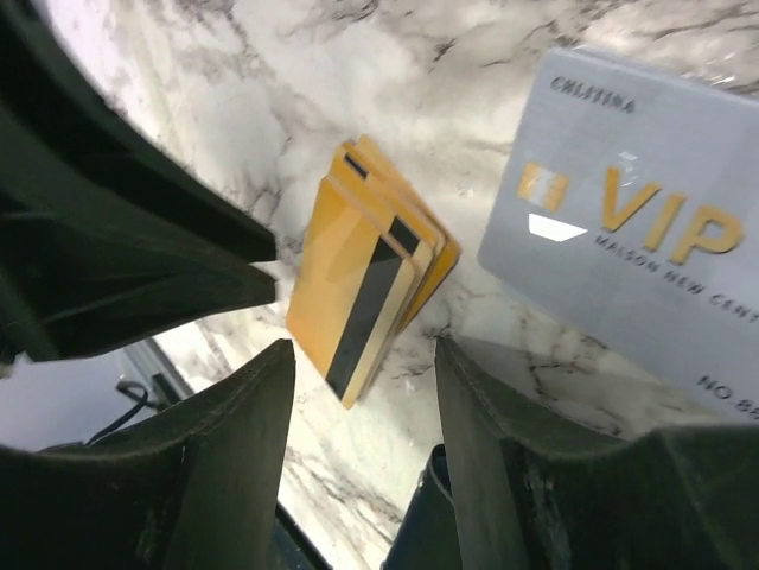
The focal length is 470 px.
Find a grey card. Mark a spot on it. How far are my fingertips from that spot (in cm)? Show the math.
Where the fingertips would meet: at (363, 349), depth ≈ 14.9 cm
Grey card: at (625, 214), depth ≈ 9.4 cm
Ahead = object depth - fingertip depth = 9.4 - 14.9 = -5.5 cm
Right of the fingertips ≈ 5.6 cm
Down from the fingertips ≈ -3.5 cm
Straight-line distance = √(ahead² + right² + down²) = √((-5.5)² + 5.6² + (-3.5)²) = 8.6 cm
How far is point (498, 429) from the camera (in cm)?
7.6
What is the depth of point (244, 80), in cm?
20.2
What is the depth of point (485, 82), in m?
0.117
